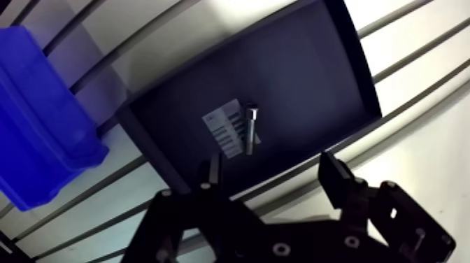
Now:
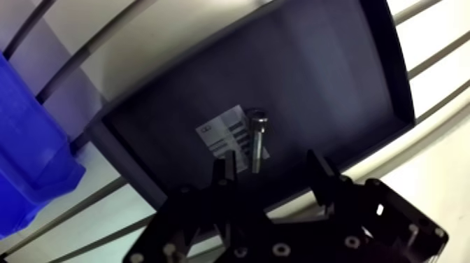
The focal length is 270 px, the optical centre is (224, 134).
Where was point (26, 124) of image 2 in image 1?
[63, 109]
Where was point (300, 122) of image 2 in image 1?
[285, 113]
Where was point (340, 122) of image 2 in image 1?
[318, 114]
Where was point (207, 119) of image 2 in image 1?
[211, 109]
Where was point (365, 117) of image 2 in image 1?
[339, 111]
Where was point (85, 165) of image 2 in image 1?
[109, 146]
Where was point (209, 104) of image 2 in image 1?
[213, 98]
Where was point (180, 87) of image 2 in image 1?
[190, 83]
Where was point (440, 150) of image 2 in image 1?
[412, 143]
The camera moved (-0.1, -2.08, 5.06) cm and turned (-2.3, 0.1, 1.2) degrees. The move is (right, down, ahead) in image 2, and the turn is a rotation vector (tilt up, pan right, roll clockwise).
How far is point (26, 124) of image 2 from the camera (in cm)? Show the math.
Same point in image 1: (63, 109)
Lens distortion: too large to triangulate
Depth by eye ≈ 15.8 cm
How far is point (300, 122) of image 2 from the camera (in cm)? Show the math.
Same point in image 1: (285, 113)
Lens distortion: small
Without the rotation = (285, 113) rotated by (2.3, -0.1, -1.2) degrees = (284, 101)
Parallax in y = 101 - 122 = -21 px
Pixels from centre = 101 - 134 = -33 px
Depth = (focal length · move down - pixels from centre · move ahead) / parallax = (270 · (-2.08) - (-33) · 5.06) / (-21) = (-561.6 - (-166.98)) / (-21) = -394.62 / (-21) = 18.8 cm
